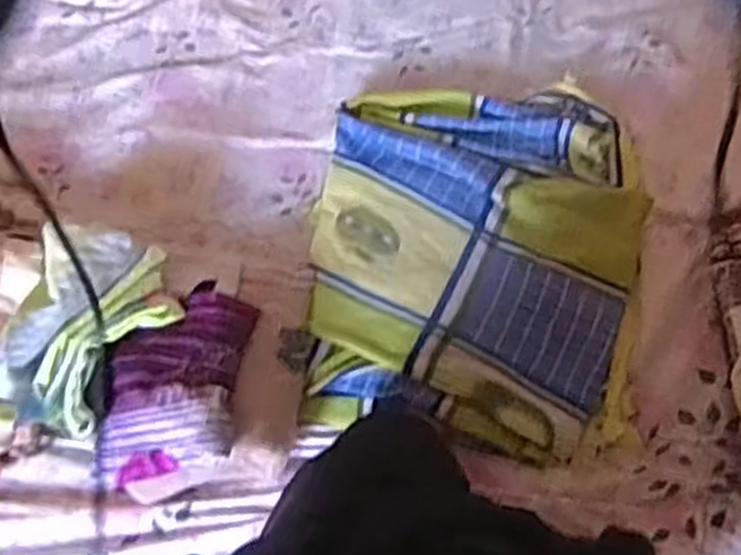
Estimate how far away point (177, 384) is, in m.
0.834
